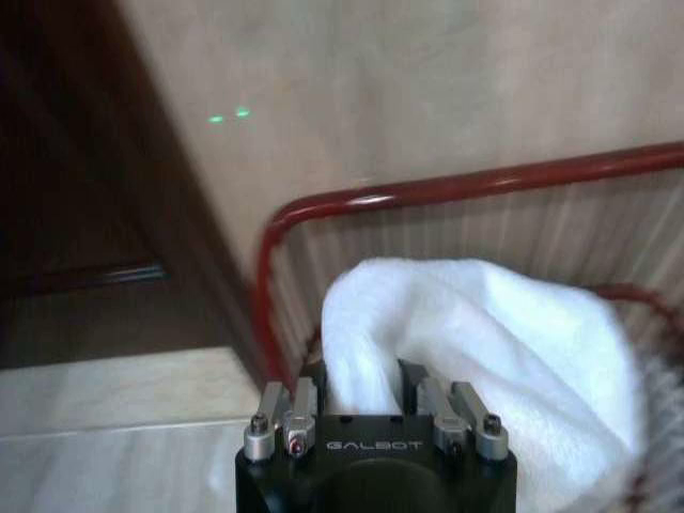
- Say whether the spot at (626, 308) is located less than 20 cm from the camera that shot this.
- No.
